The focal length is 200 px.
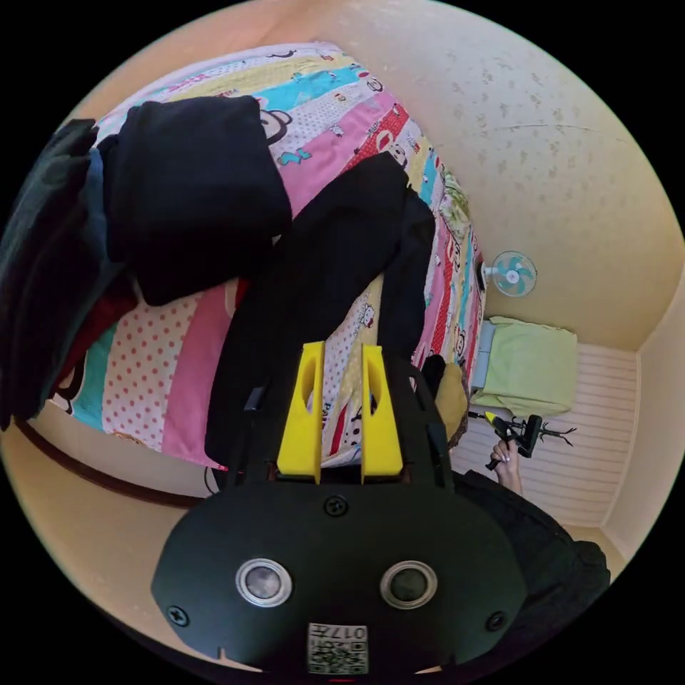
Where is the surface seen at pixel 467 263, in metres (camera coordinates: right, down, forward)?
(0.772, -0.545, 1.078)

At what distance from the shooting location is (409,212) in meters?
0.531

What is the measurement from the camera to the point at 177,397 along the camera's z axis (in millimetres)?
224

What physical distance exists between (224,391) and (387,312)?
1.400 ft

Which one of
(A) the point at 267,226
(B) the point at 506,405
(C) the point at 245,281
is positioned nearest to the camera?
(A) the point at 267,226

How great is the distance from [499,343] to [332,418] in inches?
92.01

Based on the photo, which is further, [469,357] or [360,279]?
[469,357]

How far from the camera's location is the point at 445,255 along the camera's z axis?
829 mm

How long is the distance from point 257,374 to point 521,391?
2.452 metres

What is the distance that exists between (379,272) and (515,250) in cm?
151.7

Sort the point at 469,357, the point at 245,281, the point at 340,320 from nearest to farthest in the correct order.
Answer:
the point at 245,281 → the point at 340,320 → the point at 469,357

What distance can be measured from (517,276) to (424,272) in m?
1.094

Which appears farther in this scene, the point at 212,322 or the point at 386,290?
the point at 386,290

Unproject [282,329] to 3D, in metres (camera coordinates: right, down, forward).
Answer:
(-0.106, -0.033, 0.325)

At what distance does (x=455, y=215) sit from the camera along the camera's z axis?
83.9 cm

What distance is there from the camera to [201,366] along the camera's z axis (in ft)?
0.822

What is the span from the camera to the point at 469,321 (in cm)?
113.7

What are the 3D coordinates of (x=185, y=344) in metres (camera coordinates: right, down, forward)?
(-0.229, -0.006, 0.233)

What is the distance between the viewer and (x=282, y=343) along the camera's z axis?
32.9 cm

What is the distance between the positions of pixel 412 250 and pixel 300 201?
0.368 meters

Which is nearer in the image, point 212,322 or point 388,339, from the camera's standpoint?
point 212,322

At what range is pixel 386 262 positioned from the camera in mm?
482

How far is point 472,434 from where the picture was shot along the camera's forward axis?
6.951 feet
